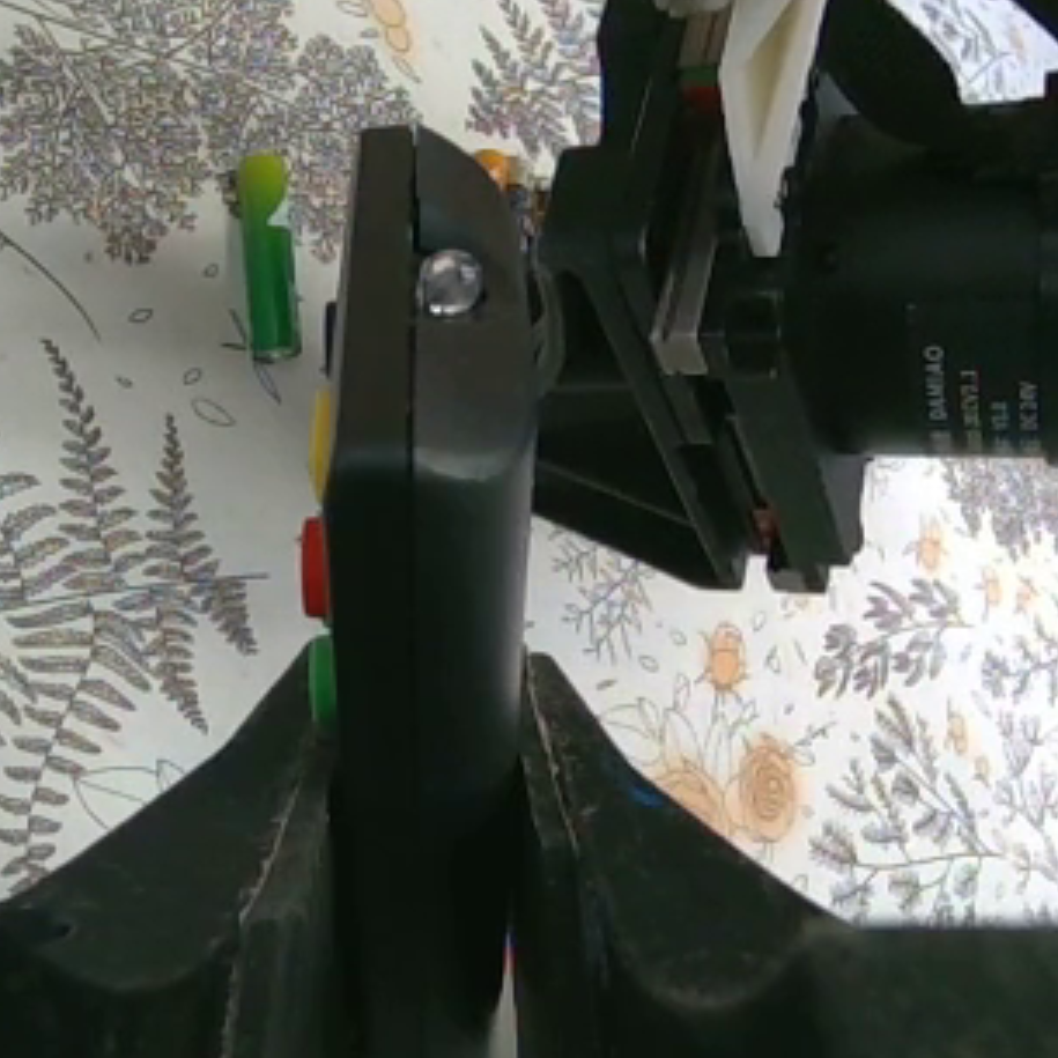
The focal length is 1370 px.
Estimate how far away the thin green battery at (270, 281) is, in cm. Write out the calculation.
Physical size ≈ 4.4 cm
Endpoints: (260, 153), (276, 357)
Size in pixels = √((276 - 260)² + (357 - 153)²) = 205 px
Depth = focal length × physical size / size in pixels = 1370 × 4.4 / 205 = 29.4 cm
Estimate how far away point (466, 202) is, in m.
0.104
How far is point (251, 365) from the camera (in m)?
0.282
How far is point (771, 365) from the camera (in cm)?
18.9
